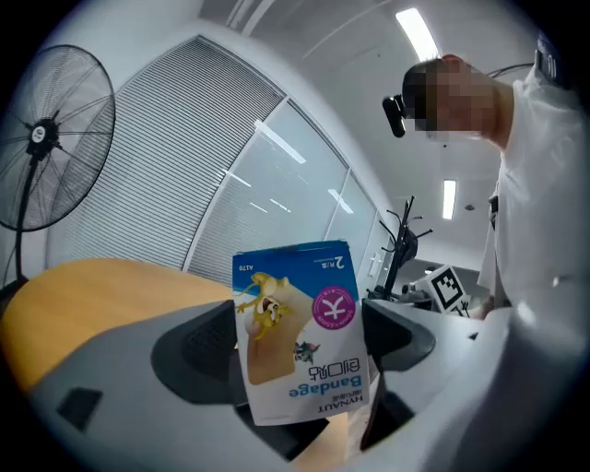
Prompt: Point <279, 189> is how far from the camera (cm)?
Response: 108.9cm.

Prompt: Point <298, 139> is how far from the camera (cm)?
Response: 112.3cm.

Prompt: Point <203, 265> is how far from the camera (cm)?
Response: 80.7cm.

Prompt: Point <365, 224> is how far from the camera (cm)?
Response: 205.0cm.

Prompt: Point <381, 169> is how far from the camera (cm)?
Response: 221.4cm.

